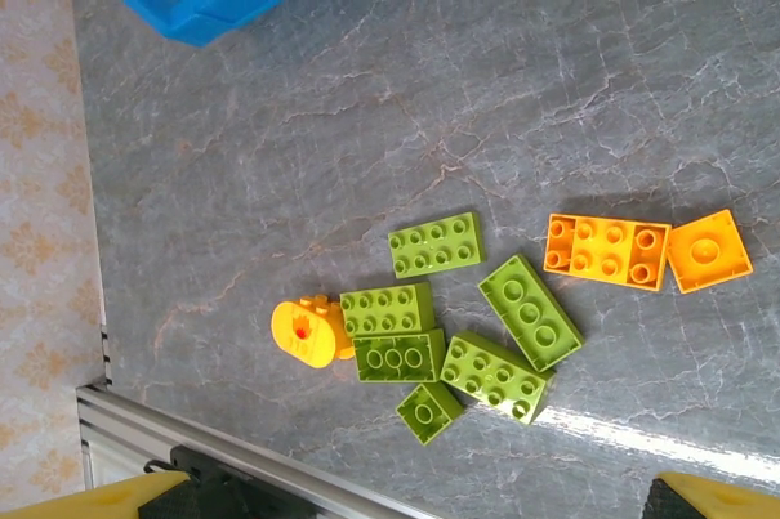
Q: Counting objects from the left edge of the photo, would the lime green brick @ (480, 367) be counted before the orange brick @ (705, 250)?
1. yes 2. no
A: 1.
Q: Laying a cloth over one half of the frame, right or left, which half leaves the orange brick @ (705, 250) uncovered?
1. left 2. right
A: 1.
